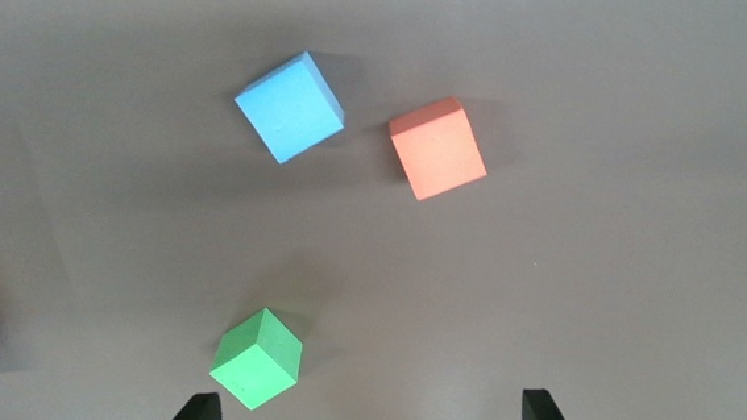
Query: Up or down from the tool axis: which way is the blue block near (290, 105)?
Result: up
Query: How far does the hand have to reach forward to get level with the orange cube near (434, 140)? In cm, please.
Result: 25.9
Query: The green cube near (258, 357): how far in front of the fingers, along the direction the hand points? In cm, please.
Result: 31.2
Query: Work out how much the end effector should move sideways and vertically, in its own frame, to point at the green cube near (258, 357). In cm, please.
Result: left by 12.7; down by 11.4
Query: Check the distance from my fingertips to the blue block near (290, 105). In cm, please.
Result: 27.9
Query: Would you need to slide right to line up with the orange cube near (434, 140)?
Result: yes
